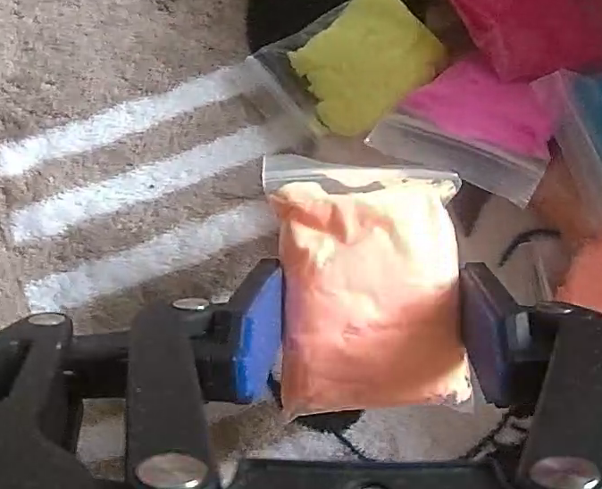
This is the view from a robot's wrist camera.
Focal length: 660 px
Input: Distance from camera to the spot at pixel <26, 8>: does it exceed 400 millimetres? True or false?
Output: False.
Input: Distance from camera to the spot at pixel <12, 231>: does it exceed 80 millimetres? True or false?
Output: True.
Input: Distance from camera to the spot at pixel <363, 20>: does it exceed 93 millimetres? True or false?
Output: True.
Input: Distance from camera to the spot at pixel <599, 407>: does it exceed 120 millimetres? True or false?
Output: False.
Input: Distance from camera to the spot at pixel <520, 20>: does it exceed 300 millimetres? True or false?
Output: False.
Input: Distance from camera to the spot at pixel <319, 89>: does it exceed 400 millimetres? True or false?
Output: False.
